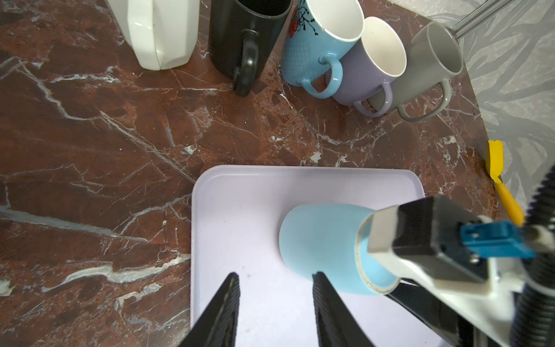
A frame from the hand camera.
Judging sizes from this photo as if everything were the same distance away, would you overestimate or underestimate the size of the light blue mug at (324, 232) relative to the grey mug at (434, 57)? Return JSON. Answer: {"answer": "overestimate"}
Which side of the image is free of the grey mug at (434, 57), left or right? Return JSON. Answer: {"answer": "left"}
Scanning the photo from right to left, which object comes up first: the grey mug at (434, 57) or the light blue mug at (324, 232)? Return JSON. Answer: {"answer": "the grey mug"}
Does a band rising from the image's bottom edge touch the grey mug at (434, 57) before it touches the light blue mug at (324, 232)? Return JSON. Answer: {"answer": "no"}
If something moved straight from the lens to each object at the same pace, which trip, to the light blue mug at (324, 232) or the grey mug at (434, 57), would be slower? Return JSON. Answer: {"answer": "the grey mug"}
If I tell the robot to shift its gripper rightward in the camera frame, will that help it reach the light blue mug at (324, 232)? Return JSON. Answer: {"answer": "yes"}
